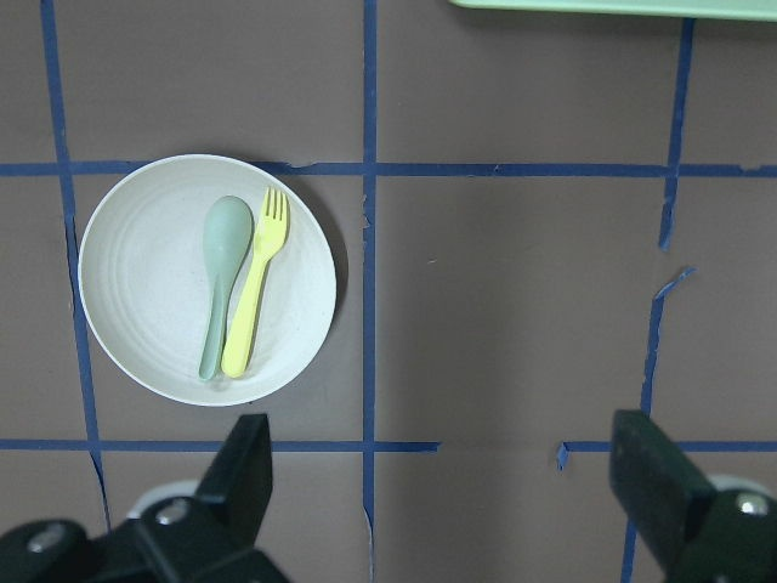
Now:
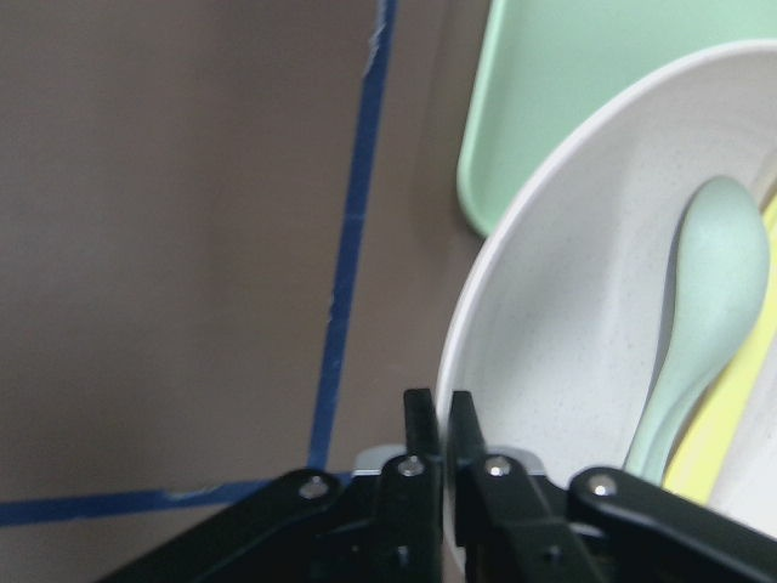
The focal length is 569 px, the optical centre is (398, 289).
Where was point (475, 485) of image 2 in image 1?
on the gripper
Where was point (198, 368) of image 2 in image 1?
[297, 98]
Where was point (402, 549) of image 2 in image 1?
on the gripper
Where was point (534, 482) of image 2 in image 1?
on the gripper
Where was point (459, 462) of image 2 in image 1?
on the gripper
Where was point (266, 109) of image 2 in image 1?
out of view
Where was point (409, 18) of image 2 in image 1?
out of view
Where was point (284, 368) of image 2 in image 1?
[343, 99]
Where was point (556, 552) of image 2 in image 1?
on the gripper
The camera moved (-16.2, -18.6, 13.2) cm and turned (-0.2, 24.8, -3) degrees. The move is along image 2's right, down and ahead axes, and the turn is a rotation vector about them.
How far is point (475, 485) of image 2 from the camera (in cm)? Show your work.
Match in image 1: it moves with the camera, so can't triangulate
Depth by eye ≈ 11.0 cm
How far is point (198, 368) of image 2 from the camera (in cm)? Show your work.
Match in image 1: (297, 98)
Lens distortion: small
Without the rotation = (297, 98) rotated by (0.2, -24.8, 3) degrees = (15, 45)
Parallax in y = 45 − 368 = -323 px
Pixels from centre = 45 − 289 = -244 px
Depth = (focal length × move down − pixels from centre × move ahead) / parallax = (569 × (-18.6) − (-244) × 13.2) / (-323) = (-10583.4 − (-3220.8)) / (-323) = -7362.6 / (-323) = 22.8 cm
